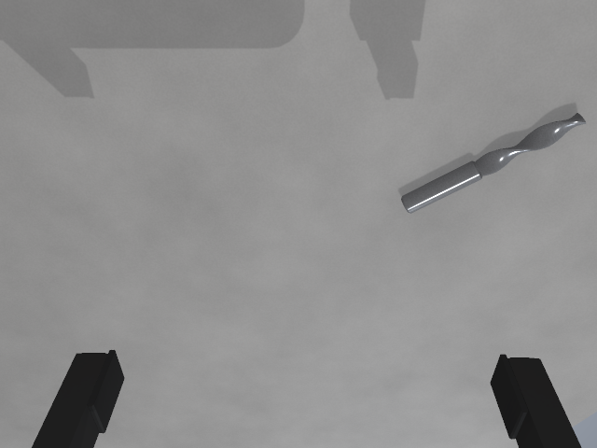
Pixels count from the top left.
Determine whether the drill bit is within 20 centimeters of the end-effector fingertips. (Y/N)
Y
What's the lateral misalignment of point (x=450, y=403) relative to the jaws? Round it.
9 centimeters right
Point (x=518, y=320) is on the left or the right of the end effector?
right
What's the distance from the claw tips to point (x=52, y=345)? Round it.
approximately 21 centimeters
